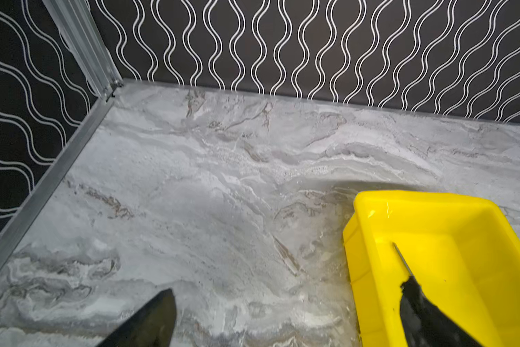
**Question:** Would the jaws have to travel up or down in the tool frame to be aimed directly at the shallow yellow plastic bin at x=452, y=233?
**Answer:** Down

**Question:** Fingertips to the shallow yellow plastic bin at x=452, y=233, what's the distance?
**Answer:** Around 32 cm

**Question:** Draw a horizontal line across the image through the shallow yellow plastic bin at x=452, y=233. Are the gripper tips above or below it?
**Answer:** Below

